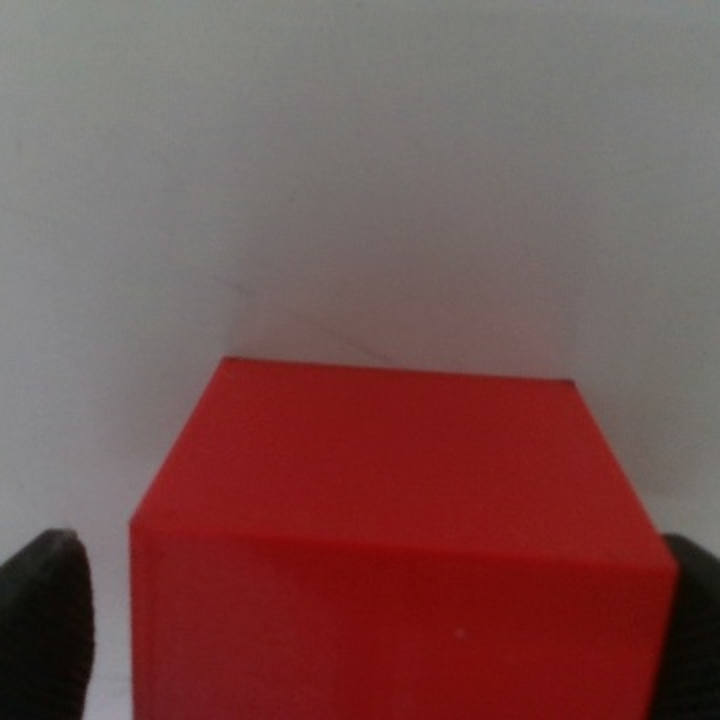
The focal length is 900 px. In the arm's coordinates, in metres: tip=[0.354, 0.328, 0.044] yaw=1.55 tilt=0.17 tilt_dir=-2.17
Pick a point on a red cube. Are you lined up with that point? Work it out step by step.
Red cube: pixel (397, 541)
Where the gripper would land: (357, 600)
Offset right in the image ≈ 0.006 m
Offset up in the image ≈ 0.020 m
Image right, in the arm's axes = (cos(yaw), sin(yaw)) = (cos(1.55), sin(1.55)) = (0.021, 1.000)
Image up, in the arm's axes = (-sin(yaw), cos(yaw)) = (-1.000, 0.021)
Move = offset right * image right + offset up * image up = 0.006 * (0.021, 1.000) + 0.020 * (-1.000, 0.021) = (-0.020, 0.006) m
New position = tip + move = (0.354, 0.328) + (-0.020, 0.006) = (0.334, 0.334) m
Length of the move = sqrt((-0.020)^2 + 0.006^2) = 0.021 m
Lined up (within 0.02 m)? 0.021 >= 0.02, so no
